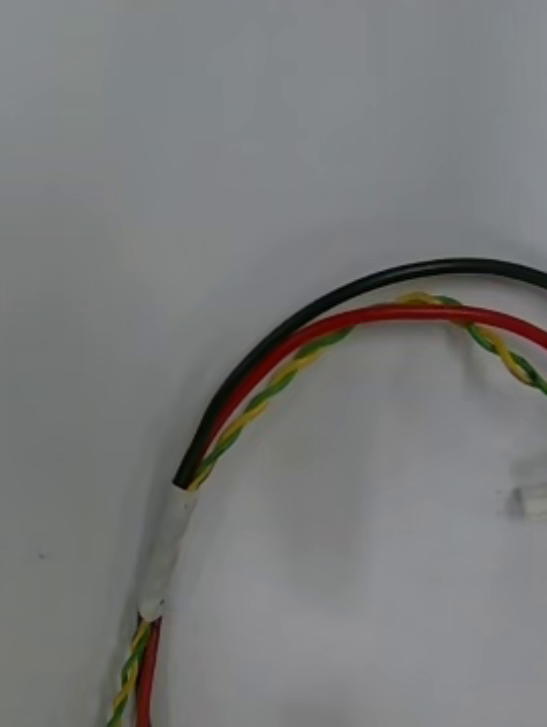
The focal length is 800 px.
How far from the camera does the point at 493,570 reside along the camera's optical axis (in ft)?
0.41

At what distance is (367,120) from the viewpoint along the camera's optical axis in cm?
10.5

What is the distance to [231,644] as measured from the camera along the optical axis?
127 millimetres

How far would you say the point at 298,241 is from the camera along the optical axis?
109 millimetres

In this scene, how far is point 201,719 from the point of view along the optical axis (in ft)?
0.43

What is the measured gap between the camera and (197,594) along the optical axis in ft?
0.41

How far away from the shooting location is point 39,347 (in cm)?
11.2

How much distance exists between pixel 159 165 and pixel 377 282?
33 mm

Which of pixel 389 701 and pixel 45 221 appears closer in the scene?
pixel 45 221

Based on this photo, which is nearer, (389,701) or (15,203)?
(15,203)

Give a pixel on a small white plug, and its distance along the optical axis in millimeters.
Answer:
[545,501], 121 millimeters

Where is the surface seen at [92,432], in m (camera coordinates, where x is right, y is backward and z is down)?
(-0.027, -0.116, 0.010)

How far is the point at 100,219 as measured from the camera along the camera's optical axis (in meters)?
0.11

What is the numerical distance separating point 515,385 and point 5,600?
0.278ft

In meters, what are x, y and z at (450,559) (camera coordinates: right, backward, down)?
(0.027, -0.123, 0.030)

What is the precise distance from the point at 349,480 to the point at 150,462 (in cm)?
2.9

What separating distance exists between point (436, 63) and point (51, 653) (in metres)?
0.10
